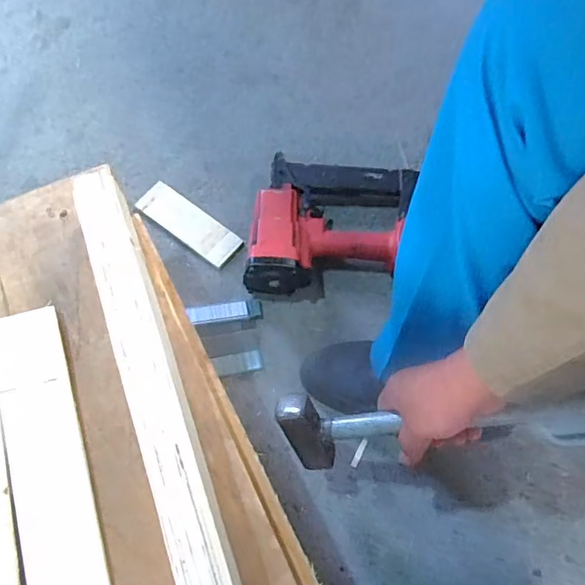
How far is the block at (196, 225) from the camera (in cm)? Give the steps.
Endpoints: (146, 191), (233, 256)
True span ≈ 17.2 cm
Apparent span = √((233 - 146)² + (256 - 191)²) = 109 px
Focal length ≈ 500 px
Distance = focal length × true span / apparent span = 500 × 17.2 / 109 = 78.9 cm
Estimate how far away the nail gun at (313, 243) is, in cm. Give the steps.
Endpoints: (251, 224), (403, 224)
True span ≈ 22.8 cm
Apparent span = 403 - 251 = 152 px
Distance = focal length × true span / apparent span = 500 × 22.8 / 152 = 75.0 cm
